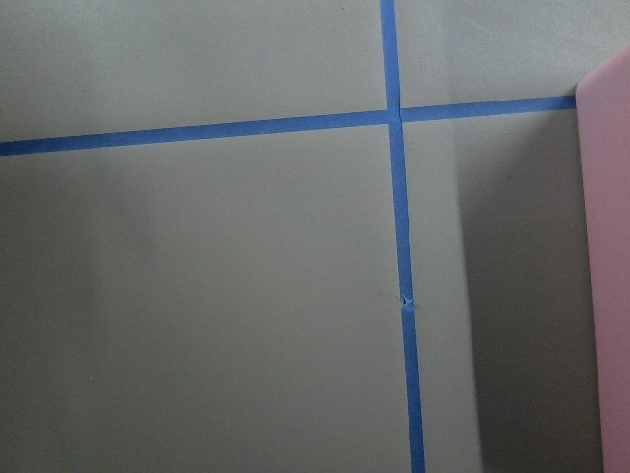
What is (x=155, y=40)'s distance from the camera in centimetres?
33.3

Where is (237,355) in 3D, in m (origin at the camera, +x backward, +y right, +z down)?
(-0.340, -0.058, 0.086)

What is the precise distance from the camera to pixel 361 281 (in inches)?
13.17

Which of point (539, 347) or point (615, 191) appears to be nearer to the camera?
point (615, 191)

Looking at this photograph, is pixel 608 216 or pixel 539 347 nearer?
pixel 608 216

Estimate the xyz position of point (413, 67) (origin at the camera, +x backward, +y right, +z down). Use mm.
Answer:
(-328, 70, -123)

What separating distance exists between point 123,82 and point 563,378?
0.387m

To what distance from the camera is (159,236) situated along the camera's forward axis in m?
0.339

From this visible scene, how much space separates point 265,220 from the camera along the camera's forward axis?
13.21 inches

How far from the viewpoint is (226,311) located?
339mm

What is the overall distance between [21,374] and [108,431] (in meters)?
0.079

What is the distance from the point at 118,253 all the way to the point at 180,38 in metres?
0.164

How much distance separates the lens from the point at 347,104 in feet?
1.083

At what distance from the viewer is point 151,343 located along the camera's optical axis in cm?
34.2

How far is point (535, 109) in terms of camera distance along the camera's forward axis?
326 millimetres

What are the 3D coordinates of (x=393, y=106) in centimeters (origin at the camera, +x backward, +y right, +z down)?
(-32.9, 5.6, -9.5)

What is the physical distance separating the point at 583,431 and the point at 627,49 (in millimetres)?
259

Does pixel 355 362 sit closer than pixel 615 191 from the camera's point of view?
No

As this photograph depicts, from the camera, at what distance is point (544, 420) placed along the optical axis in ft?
1.094

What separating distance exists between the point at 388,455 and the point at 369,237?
0.530ft

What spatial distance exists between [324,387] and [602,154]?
0.246 m
